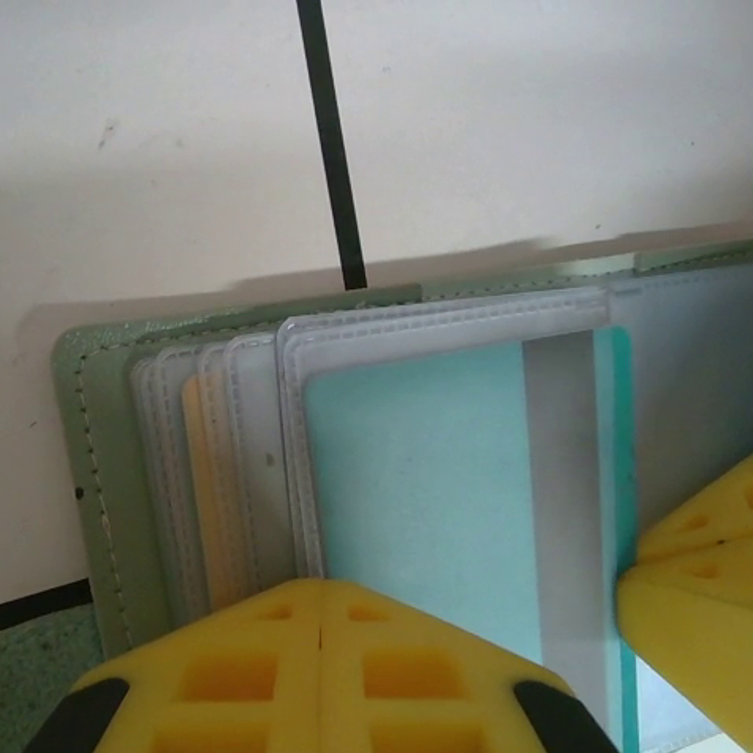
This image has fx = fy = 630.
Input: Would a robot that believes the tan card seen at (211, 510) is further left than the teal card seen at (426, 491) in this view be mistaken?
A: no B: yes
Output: A
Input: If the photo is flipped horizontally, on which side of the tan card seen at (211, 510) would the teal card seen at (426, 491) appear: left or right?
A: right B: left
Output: B
